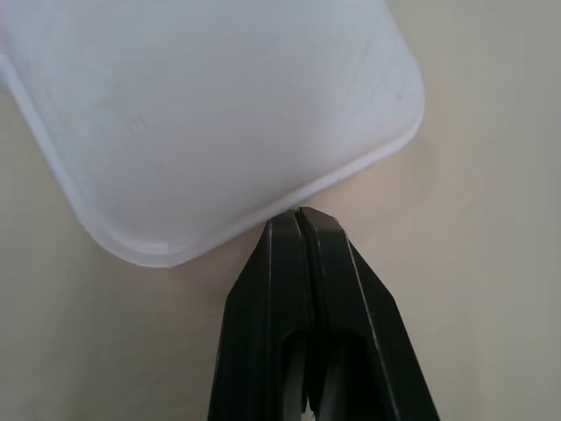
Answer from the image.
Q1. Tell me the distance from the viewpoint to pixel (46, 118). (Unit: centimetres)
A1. 8.7 centimetres

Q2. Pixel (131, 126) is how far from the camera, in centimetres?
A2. 8.8 centimetres

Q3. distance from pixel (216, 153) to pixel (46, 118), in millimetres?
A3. 44 millimetres

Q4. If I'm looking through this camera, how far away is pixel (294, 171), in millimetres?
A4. 93 millimetres

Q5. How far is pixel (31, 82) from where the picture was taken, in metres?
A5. 0.088 metres

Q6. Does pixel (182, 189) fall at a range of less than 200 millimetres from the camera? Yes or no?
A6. Yes

